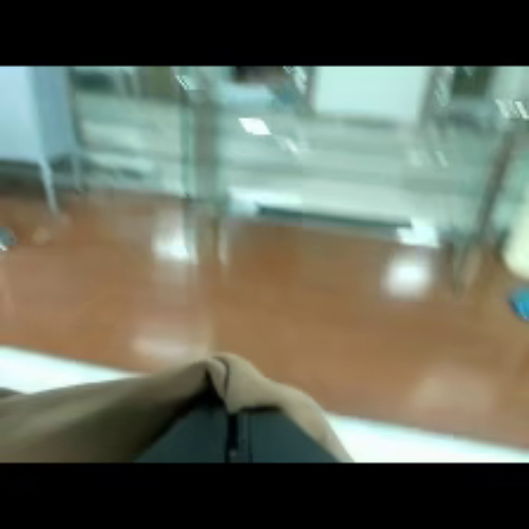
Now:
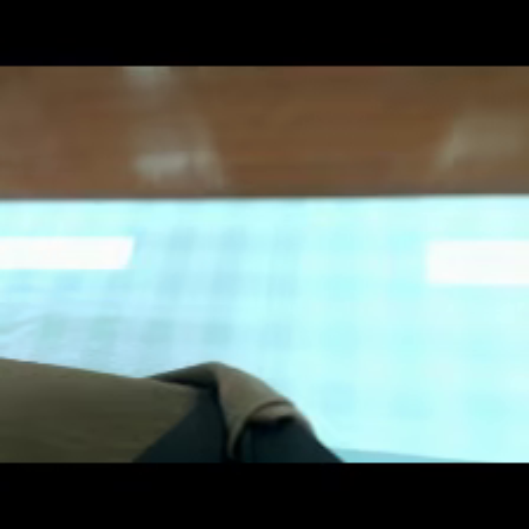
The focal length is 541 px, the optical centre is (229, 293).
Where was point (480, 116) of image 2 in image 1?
[457, 362]
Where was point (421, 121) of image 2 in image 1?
[411, 355]
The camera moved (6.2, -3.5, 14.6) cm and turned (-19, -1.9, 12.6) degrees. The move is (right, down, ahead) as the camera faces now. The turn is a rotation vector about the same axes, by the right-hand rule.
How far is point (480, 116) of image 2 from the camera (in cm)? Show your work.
In image 1: (457, 362)
Lens distortion: small
Corrected for the turn = (457, 362) rotated by (19, 1.9, -12.6) degrees = (475, 125)
Shift in y = 125 − 116 = 9 px, too small to triangulate
Depth by eye ≈ 69.7 cm
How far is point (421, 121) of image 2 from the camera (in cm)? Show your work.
In image 1: (411, 355)
Lens distortion: small
Corrected for the turn = (411, 355) rotated by (19, 1.9, -12.6) degrees = (426, 129)
Shift in y = 129 − 121 = 8 px, too small to triangulate
Depth by eye ≈ 70.4 cm
